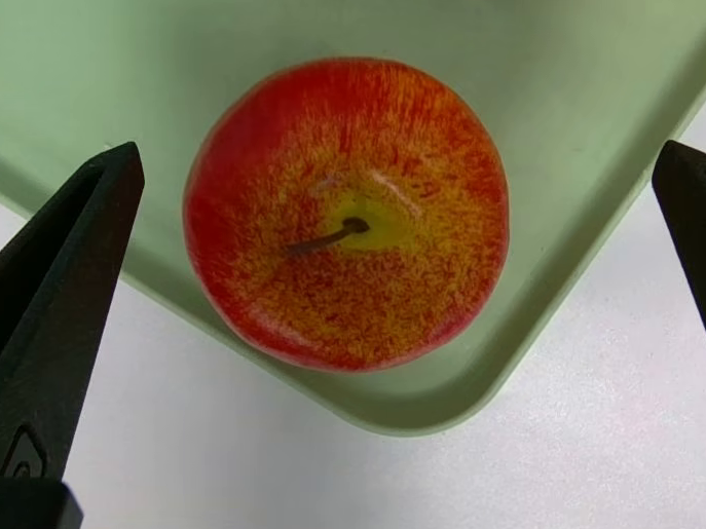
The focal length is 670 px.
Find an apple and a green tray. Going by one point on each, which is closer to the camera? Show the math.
Apple: at (344, 199), depth ≈ 13.8 cm
Green tray: at (102, 22), depth ≈ 20.5 cm
Depths: 13.8 < 20.5
Closer to the camera: apple
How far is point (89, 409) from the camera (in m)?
0.223
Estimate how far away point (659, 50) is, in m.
0.199
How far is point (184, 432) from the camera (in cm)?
22.2
